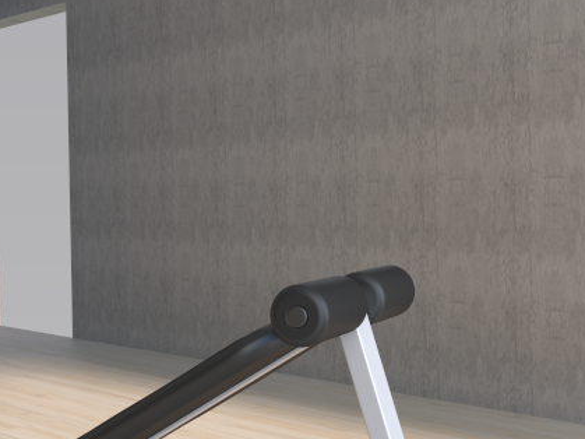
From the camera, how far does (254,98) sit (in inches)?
239

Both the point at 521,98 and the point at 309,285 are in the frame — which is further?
the point at 521,98

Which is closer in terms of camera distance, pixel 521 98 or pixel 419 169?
pixel 521 98

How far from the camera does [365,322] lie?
1.80 metres

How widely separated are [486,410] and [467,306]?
42 centimetres

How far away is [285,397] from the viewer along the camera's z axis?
525 centimetres

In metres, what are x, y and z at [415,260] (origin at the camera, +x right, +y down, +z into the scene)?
(0.52, 0.17, 5.23)

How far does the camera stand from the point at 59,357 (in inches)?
264

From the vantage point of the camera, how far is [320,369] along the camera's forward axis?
5737 mm

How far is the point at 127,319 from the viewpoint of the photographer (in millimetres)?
7087

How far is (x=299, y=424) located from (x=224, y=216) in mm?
1880

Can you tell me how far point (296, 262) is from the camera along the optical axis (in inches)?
231

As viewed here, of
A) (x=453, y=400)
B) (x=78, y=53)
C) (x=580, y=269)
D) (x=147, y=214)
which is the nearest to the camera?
(x=580, y=269)

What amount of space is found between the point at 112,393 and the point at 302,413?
1.00 m

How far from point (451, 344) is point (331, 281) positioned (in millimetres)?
3471

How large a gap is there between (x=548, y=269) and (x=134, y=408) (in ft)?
10.4

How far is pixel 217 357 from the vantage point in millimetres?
1686

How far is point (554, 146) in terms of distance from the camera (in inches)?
182

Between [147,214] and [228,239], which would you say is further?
[147,214]

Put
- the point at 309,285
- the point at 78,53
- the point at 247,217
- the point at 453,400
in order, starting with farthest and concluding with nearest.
the point at 78,53 > the point at 247,217 > the point at 453,400 > the point at 309,285

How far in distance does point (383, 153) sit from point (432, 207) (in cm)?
38

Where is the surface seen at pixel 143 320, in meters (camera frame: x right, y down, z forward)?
(-0.84, 0.57, 6.95)

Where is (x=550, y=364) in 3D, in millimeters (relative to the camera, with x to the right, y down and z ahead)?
(973, 545, 4666)
